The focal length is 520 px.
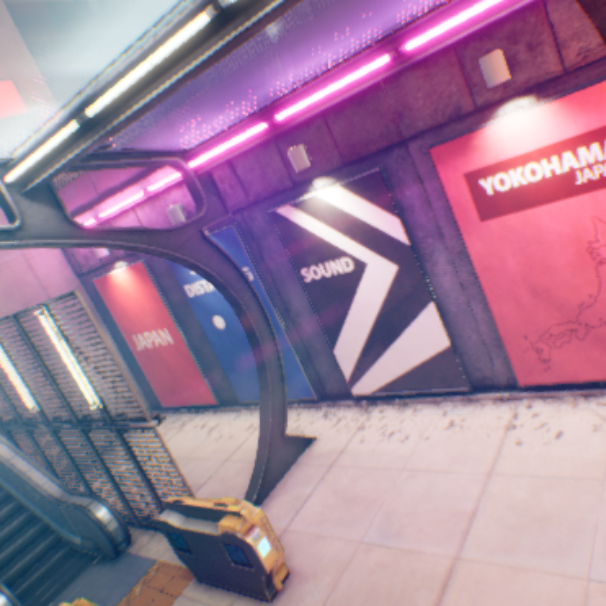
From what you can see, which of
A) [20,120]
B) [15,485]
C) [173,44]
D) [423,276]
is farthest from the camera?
[20,120]

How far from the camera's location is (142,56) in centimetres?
500

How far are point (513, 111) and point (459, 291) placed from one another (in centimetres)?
305

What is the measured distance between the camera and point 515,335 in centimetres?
858

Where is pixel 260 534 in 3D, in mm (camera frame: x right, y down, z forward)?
(-554, 3036, 7059)

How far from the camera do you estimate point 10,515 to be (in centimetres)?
1154

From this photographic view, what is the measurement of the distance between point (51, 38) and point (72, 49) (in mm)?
1475

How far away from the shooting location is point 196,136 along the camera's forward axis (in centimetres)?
1056

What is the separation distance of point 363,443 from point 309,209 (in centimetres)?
450

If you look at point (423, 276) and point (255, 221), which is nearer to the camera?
point (423, 276)

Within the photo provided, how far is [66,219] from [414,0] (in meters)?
5.94

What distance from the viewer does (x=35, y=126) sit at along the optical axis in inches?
601

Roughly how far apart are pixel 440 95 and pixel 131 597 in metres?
9.30

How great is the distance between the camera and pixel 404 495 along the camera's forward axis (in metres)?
8.17

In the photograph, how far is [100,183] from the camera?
13.0 meters

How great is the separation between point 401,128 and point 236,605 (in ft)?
24.5

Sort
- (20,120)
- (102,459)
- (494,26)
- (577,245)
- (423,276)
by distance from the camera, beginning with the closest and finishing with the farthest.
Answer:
(494,26), (577,245), (423,276), (102,459), (20,120)

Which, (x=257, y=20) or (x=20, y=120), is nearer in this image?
(x=257, y=20)

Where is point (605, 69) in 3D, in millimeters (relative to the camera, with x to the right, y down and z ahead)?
(3781, -2935, 6364)

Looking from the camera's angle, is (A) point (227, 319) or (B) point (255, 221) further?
(A) point (227, 319)

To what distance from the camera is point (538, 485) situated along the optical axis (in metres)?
7.18

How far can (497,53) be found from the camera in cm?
659

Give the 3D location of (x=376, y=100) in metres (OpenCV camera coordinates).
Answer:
(1.17, -3.22, 8.11)
